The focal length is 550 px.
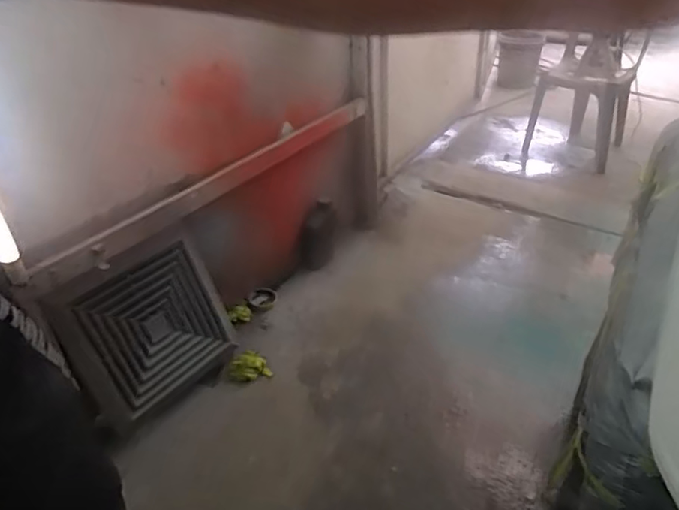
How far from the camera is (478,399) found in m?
1.416

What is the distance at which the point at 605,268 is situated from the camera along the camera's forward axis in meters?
1.984

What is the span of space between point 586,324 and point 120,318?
134.5cm

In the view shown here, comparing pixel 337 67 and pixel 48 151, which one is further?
pixel 337 67

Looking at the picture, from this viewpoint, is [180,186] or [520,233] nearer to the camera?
[180,186]

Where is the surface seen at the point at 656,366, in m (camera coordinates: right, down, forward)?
(0.436, 0.152, 0.702)

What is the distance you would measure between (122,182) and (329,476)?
30.72 inches

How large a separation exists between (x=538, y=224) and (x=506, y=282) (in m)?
0.502

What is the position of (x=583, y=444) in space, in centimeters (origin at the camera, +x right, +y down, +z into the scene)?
(42.1, 32.6, 88.5)

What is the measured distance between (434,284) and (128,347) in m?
1.002

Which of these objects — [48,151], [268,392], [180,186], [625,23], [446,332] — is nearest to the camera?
[625,23]

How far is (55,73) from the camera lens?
1121 millimetres

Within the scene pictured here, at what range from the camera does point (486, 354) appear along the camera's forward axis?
1.568 m

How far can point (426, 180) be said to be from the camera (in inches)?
105.10

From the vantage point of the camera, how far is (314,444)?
1.304m

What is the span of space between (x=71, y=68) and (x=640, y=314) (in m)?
1.105

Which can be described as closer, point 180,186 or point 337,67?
point 180,186

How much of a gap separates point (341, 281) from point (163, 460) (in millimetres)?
797

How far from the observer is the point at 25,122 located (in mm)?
1112

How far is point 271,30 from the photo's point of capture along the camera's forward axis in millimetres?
1445

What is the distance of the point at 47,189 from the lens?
1143mm

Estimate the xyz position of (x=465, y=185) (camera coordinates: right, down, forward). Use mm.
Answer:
(616, -333, 2625)

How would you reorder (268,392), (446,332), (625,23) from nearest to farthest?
(625,23)
(268,392)
(446,332)
